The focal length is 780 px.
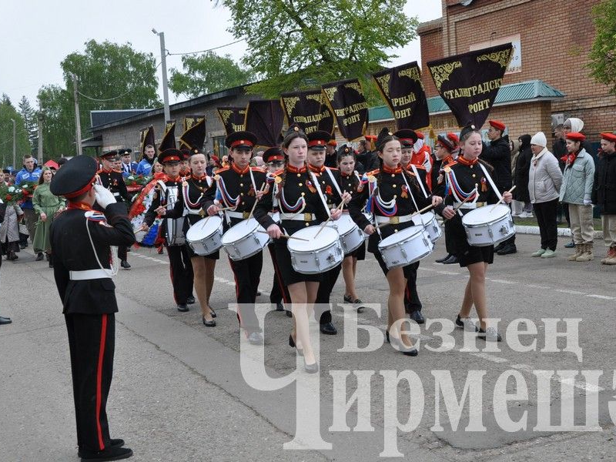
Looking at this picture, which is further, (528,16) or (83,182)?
(528,16)

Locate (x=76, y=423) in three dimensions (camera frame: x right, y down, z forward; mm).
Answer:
(-1502, 1248, 5129)

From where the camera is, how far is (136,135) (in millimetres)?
55699

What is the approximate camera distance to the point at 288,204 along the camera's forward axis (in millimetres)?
7047

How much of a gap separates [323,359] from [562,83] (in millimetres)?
17526

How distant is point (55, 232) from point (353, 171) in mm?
4668

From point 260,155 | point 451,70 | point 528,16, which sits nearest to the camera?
point 451,70

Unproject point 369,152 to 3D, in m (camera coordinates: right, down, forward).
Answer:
(1.27, -1.62, 16.00)

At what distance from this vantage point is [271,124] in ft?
52.2

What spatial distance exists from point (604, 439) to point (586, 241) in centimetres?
789

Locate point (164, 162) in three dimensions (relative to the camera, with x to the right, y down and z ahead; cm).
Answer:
(-176, -84, 963)

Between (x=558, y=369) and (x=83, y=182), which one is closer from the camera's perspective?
(x=83, y=182)

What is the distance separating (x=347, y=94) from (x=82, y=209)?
30.7ft

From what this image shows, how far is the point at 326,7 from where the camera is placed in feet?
98.0

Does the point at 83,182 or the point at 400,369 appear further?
the point at 400,369

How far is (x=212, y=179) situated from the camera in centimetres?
897

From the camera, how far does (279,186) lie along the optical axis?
7049mm

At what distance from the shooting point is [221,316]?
369 inches

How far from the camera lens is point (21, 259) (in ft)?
62.1

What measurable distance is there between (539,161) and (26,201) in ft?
39.9

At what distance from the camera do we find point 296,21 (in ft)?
99.1

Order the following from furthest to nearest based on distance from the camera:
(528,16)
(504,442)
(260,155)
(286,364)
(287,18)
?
1. (287,18)
2. (528,16)
3. (260,155)
4. (286,364)
5. (504,442)

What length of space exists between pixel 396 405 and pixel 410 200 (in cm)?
223
